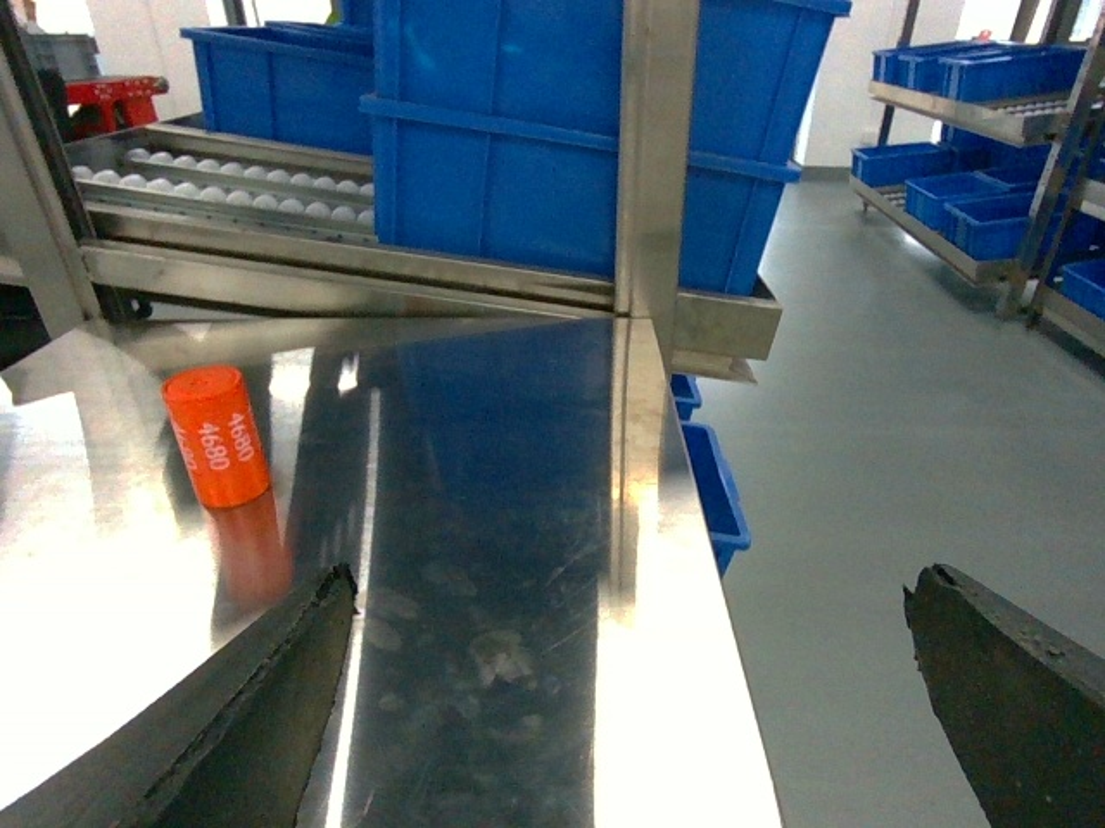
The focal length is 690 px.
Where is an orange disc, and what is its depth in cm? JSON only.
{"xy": [204, 397], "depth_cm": 41.5}
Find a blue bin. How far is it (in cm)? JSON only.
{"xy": [289, 85], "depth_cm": 114.2}
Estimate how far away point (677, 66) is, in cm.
61.6
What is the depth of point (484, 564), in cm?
40.8
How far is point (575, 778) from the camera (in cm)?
28.9
